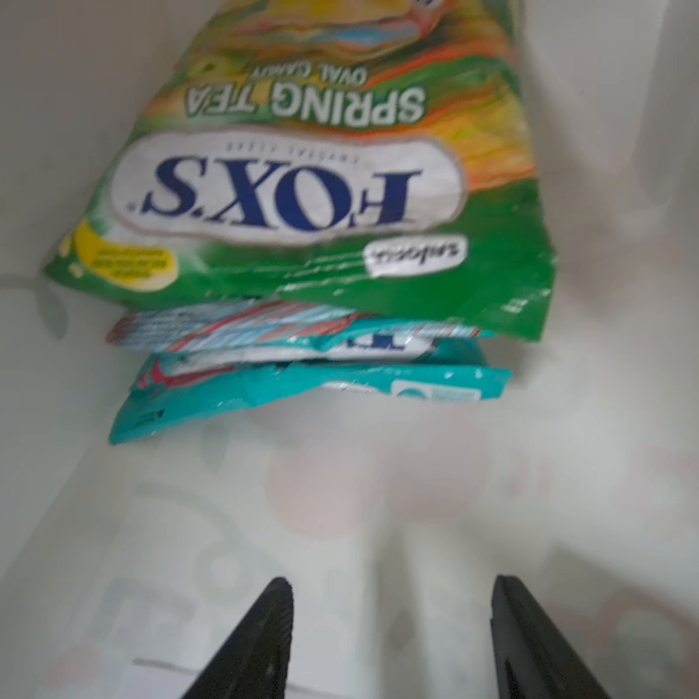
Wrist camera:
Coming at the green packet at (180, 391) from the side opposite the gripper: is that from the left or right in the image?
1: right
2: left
2
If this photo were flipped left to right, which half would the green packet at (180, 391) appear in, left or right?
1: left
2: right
2
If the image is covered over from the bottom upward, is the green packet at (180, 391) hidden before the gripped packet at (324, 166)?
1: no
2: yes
2
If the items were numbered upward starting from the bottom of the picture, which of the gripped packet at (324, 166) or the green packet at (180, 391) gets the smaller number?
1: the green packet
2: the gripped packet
1
